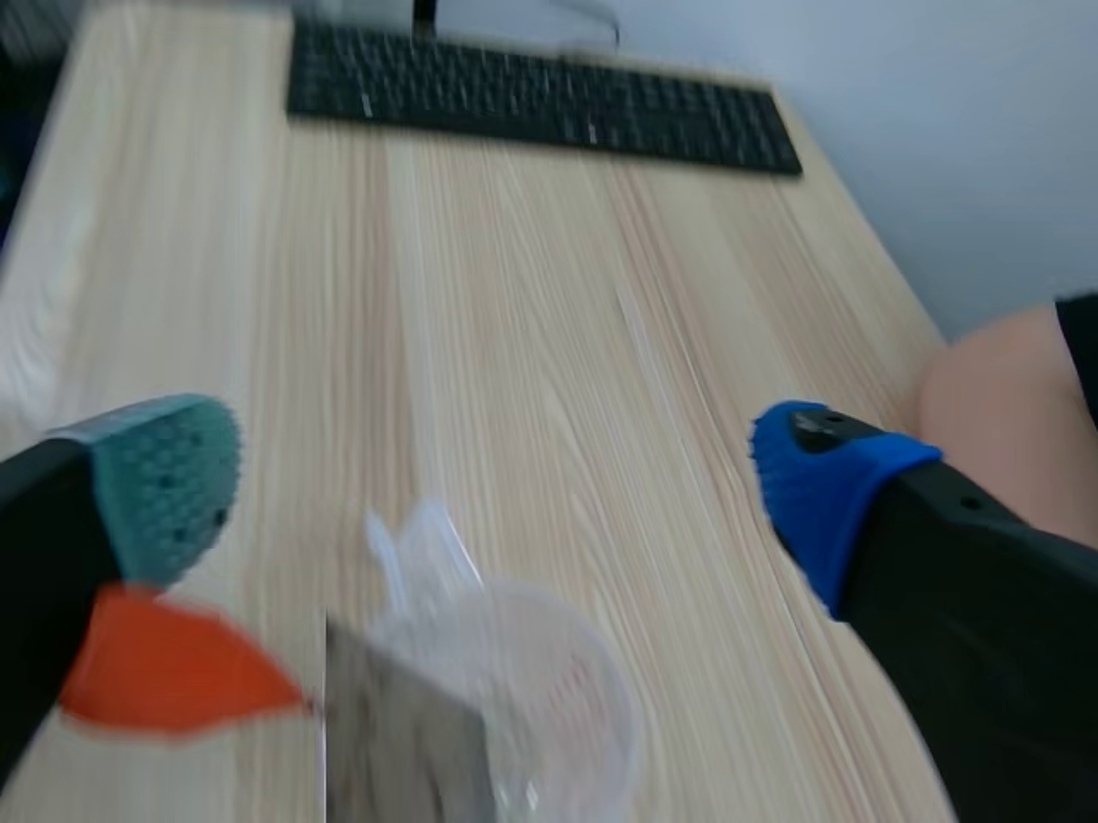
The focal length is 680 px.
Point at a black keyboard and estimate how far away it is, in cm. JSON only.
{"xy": [361, 76], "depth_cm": 49.4}
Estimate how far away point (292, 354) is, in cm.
35.7
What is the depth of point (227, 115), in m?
0.454
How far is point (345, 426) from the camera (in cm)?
34.0
